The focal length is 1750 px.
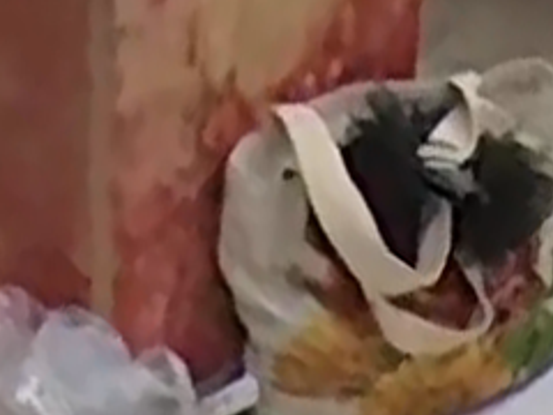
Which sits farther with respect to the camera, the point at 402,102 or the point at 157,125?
the point at 402,102

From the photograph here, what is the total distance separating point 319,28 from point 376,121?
6.2 centimetres

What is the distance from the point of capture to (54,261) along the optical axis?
0.904m

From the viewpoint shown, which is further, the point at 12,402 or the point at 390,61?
the point at 390,61

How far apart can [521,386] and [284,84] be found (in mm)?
230

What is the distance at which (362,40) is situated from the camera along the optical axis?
3.206 feet

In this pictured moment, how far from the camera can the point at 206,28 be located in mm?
869

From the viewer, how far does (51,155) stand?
0.873 metres

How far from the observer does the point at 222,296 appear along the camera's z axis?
3.067 ft

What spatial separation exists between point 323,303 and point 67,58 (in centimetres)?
18.7

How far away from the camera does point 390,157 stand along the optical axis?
908 mm

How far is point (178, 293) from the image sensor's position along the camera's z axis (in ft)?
3.019

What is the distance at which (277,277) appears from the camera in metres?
0.903

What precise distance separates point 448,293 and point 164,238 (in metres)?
0.162

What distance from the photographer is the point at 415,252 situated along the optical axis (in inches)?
34.36

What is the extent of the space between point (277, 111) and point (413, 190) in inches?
3.20

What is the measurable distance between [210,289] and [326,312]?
0.210 feet

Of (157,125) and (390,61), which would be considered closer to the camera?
(157,125)

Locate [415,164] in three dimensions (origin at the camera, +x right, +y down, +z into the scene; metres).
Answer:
(0.073, -0.022, 0.918)

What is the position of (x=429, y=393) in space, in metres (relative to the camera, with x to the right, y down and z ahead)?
(0.082, 0.099, 0.939)

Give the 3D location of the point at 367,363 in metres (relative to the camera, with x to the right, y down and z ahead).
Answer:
(0.048, 0.081, 0.920)
